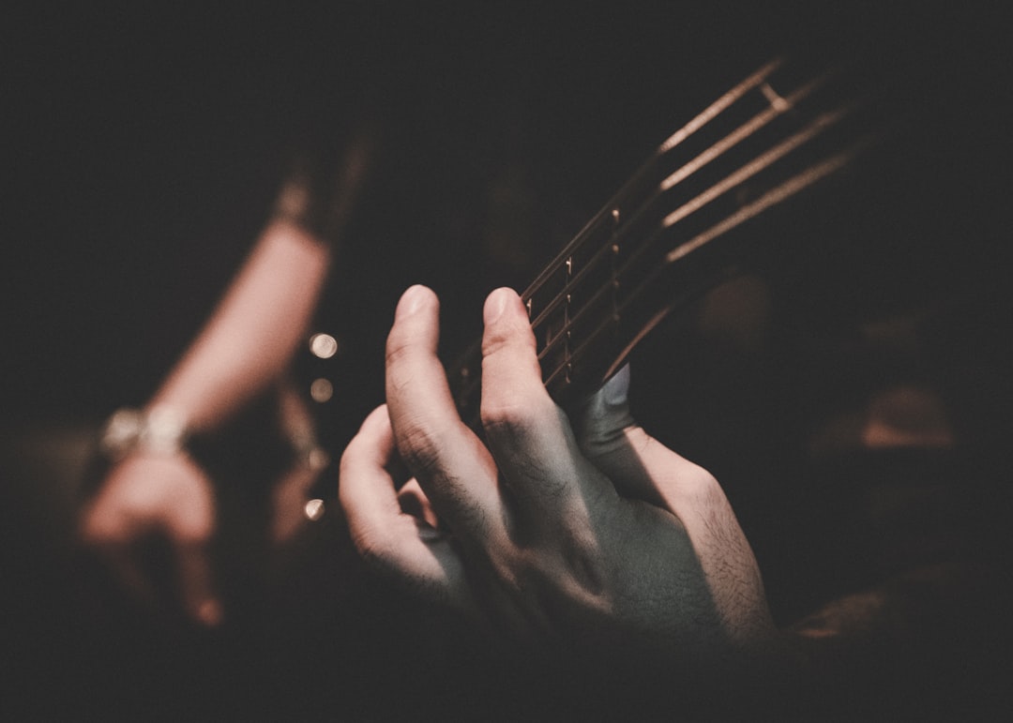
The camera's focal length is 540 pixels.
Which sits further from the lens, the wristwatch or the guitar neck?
The wristwatch.

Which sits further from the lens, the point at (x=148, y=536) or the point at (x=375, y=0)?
The point at (x=375, y=0).

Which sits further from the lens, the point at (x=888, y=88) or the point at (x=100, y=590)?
The point at (x=100, y=590).

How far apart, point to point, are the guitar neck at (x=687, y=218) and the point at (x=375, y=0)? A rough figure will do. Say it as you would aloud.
Four hundred ninety millimetres.

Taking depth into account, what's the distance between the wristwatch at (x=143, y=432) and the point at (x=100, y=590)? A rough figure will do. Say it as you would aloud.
One hundred twenty-nine millimetres.

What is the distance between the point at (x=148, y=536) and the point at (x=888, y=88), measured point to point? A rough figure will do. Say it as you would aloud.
Five hundred two millimetres.

